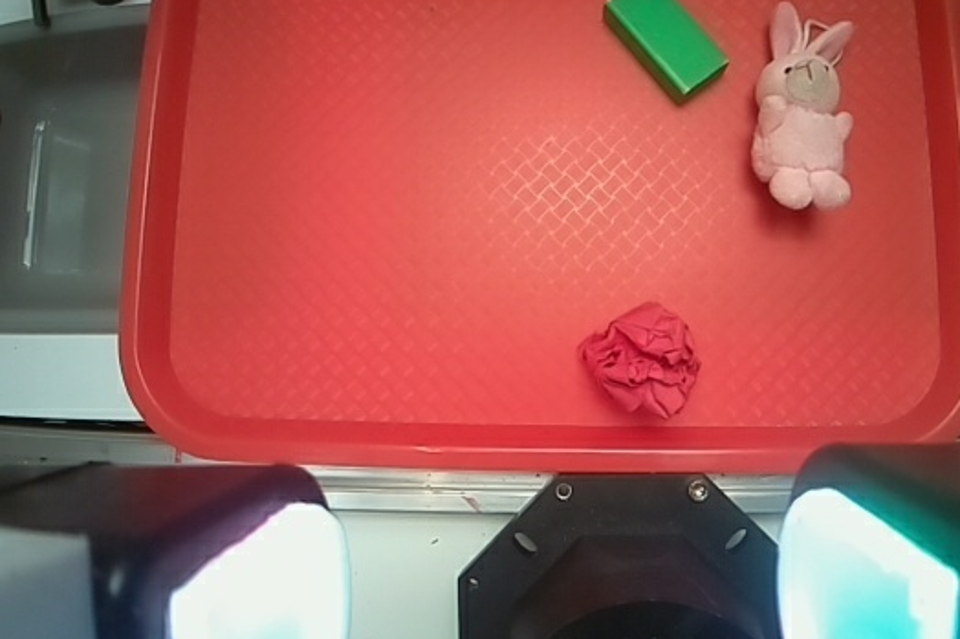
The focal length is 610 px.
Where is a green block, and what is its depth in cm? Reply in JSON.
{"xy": [651, 21], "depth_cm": 31.1}
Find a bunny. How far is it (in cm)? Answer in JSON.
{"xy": [797, 152], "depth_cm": 28.8}
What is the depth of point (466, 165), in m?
0.319
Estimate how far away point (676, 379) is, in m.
0.290
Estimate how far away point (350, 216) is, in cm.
31.8
